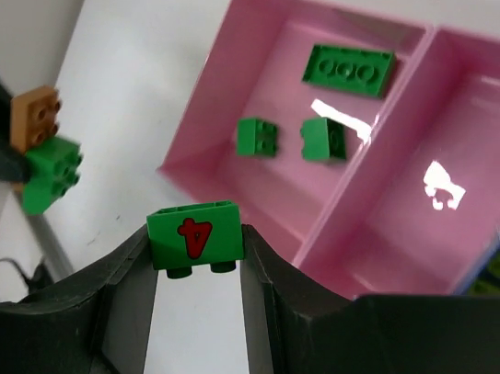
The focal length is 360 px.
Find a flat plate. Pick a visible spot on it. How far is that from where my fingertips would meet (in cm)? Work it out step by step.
Where the fingertips would meet: at (199, 232), depth ≈ 14.9 cm
Flat plate: at (348, 64), depth ≈ 27.2 cm
Ahead = object depth − fingertip depth = 27.2 − 14.9 = 12.3 cm
Right of the fingertips ≈ 10.8 cm
Down from the fingertips ≈ -11.1 cm
Distance = √(ahead² + right² + down²) = √(12.3² + 10.8² + (-11.1)²) = 19.8 cm
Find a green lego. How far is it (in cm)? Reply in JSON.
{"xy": [194, 234], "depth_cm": 12.3}
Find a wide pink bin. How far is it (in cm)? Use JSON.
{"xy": [279, 193], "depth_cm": 31.6}
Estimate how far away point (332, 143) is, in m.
0.264
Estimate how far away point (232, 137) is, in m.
0.353
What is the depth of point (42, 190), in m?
0.225
